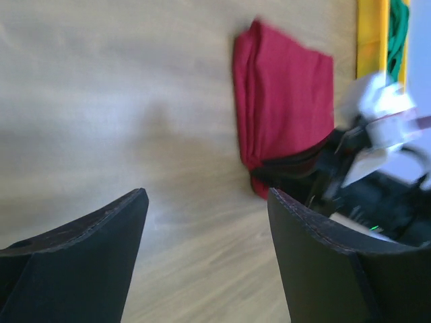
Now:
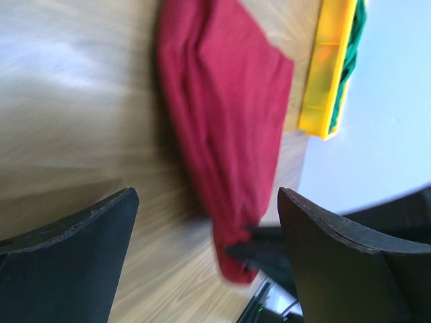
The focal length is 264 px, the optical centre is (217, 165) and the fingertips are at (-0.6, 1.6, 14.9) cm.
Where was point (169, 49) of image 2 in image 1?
[239, 65]
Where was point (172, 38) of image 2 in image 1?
[240, 58]
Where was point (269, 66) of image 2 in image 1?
[310, 63]
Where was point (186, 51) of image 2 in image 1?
[248, 64]
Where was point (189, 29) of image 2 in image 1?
[250, 52]
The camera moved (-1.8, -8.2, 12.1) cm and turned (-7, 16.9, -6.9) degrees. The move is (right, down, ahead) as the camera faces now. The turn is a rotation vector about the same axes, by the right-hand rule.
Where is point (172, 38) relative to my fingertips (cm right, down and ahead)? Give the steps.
Match in image 1: (240, 58)
Lens distortion: small
With the camera's turn undone = (240, 58) rotated by (7, -16.9, 6.9) degrees = (176, 16)
Disparity in y = 16 − 38 = -22 px
Pixels from centre = 16 − 165 = -149 px
Depth = (focal length × move down − pixels from centre × move ahead) / disparity = (264 × (-8.2) − (-149) × 12.1) / (-22) = (-2164.8 − (-1802.9)) / (-22) = -361.9 / (-22) = 16.4 cm
Right of the camera = (x − centre x) × depth / focal length = (172 − 217) × 16.4 / 264 = -2.8 cm
Down from the camera = (y − centre y) × depth / focal length = (38 − 165) × 16.4 / 264 = -7.9 cm
From the fingertips = (right, down, depth) − fingertips = (-2.8, -7.9, 16.4) − (-0.6, 1.6, 14.9) = (-2.2, -9.5, 1.5) cm
Between the fingers? no
